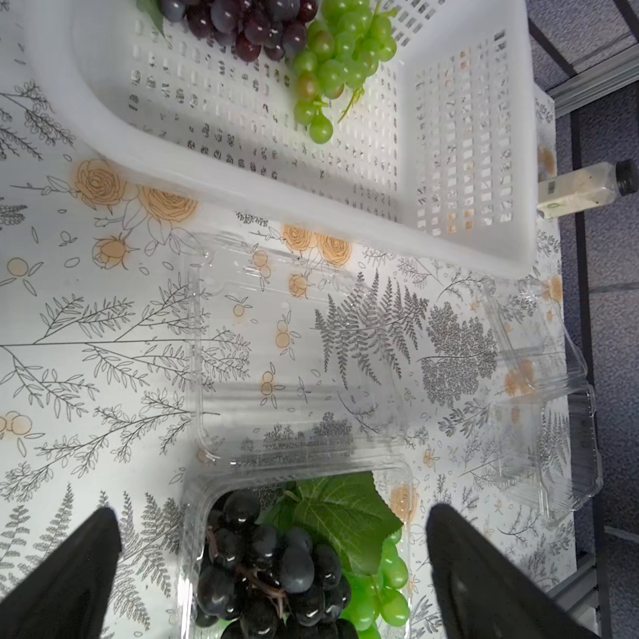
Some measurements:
how far left or right do the fingers have to go to be in line with the white basket at (420, 180) 15.2 cm right
how far forward must the claw go to be level with the green leaf at (343, 511) 9.4 cm
What distance is the lid at (293, 395) from the robot's fingertips? 18.6 cm
If the gripper moves 60 cm in the direction it points, is it still short of the white basket at (420, 180), or not? Reply YES or NO. NO
Could you work out how far sideways the hand must move to line up with the green leaf at (343, 511)? 4.9 cm right
